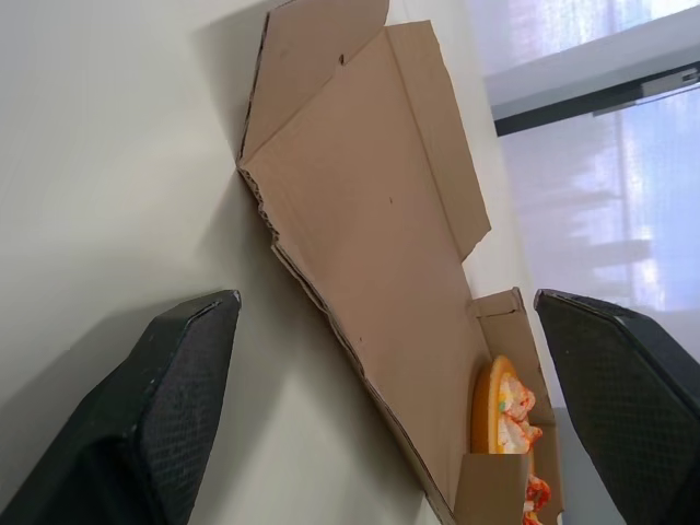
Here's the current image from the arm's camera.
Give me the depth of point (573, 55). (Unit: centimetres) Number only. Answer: 75.5
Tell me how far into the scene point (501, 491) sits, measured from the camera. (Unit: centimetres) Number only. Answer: 20.7
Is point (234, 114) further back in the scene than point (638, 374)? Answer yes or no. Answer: yes
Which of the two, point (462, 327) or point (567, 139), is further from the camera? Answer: point (567, 139)
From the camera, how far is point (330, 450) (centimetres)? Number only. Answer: 13.3
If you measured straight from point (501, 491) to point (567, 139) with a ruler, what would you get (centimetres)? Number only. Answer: 78.1
